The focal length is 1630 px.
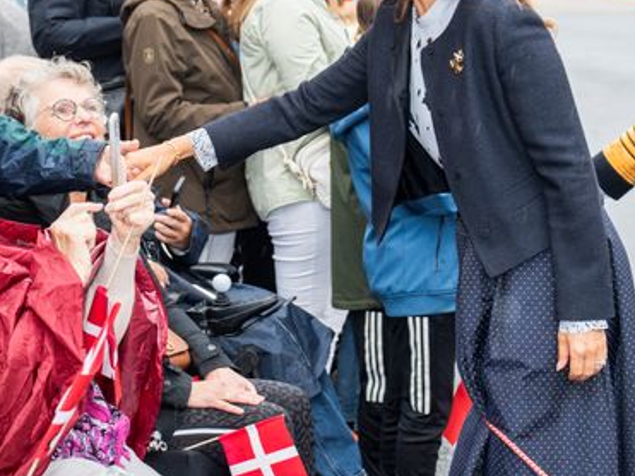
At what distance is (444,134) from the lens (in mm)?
3949

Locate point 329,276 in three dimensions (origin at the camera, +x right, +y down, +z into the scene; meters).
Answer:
(0.04, 0.14, 5.88)

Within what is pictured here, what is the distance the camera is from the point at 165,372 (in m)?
4.42

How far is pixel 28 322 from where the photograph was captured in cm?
351

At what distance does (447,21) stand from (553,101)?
0.33 metres

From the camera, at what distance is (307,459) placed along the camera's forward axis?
15.2 ft

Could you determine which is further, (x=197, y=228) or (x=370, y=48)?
(x=197, y=228)

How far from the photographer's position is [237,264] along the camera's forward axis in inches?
248

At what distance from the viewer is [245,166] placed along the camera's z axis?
19.4 feet

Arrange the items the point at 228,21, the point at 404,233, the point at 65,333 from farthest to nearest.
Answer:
the point at 228,21 > the point at 404,233 > the point at 65,333

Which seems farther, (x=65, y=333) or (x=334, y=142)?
(x=334, y=142)

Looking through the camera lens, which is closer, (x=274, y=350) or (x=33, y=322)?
(x=33, y=322)

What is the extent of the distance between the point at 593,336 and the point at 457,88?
2.15 ft

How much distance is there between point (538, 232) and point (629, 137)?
124 centimetres

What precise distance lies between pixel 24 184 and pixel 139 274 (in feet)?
2.00

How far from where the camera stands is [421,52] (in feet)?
13.1

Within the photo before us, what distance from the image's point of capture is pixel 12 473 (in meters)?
3.41

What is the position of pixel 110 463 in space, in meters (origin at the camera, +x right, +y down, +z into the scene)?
(-0.48, 0.53, 3.77)

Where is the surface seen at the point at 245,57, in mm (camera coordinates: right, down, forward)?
(-261, -653, 5919)

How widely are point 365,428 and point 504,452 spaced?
1.53 m

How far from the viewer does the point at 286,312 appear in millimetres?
5367

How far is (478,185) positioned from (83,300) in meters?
0.97

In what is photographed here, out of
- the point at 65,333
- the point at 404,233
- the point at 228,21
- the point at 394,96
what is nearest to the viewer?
the point at 65,333
